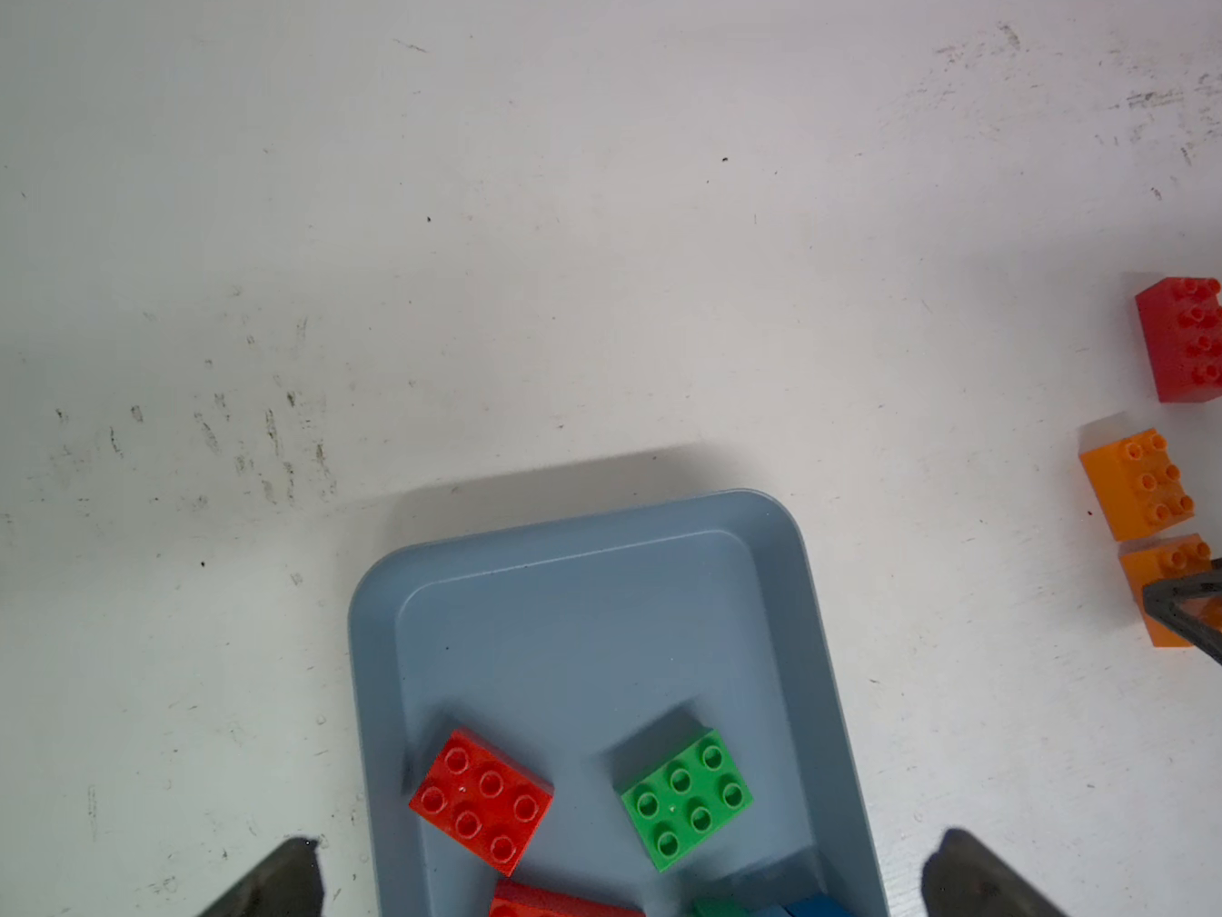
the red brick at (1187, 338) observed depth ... 0.342 m
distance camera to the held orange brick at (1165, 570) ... 0.315 m
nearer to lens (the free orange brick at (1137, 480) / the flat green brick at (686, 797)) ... the flat green brick
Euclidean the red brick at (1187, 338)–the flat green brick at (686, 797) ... 0.364 m
